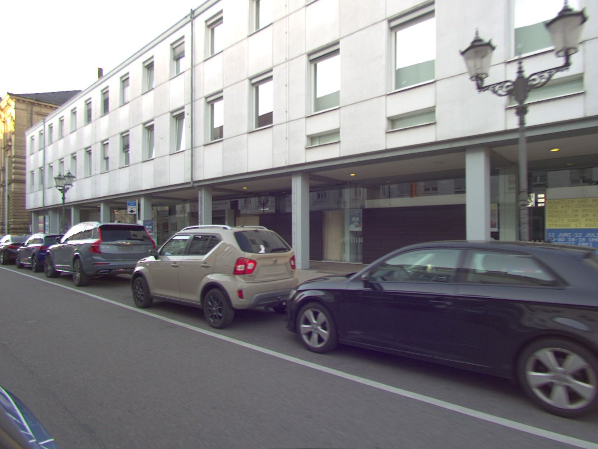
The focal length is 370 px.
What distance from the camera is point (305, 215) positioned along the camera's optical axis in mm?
13730

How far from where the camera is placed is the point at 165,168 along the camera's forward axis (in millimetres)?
19702

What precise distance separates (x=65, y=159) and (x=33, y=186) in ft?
38.1

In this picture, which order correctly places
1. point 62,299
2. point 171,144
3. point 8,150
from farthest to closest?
point 8,150, point 171,144, point 62,299

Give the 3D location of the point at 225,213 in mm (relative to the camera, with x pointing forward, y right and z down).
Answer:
(20564, -4004, -580)

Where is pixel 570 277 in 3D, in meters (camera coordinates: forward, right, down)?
(3.05, 2.28, 0.43)

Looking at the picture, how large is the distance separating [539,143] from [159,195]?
19.1m

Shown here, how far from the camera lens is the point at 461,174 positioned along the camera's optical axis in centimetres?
1352

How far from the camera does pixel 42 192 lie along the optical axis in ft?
118

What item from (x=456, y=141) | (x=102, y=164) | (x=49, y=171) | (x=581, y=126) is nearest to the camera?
(x=581, y=126)

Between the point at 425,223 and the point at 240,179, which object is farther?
the point at 240,179

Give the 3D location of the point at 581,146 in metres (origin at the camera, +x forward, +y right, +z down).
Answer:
(9.24, 7.20, -1.92)

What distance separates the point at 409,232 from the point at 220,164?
8.42m

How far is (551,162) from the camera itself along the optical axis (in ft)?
36.5

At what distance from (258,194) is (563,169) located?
1346cm

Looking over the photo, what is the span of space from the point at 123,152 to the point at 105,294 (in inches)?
673

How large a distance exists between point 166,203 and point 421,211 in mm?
19288

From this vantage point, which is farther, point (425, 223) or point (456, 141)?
point (425, 223)

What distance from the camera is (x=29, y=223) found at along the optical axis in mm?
46583

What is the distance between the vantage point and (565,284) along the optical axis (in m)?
3.05

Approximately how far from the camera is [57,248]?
11.7 metres

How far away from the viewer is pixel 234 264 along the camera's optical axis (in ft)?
18.5

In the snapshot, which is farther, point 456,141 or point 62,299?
point 456,141
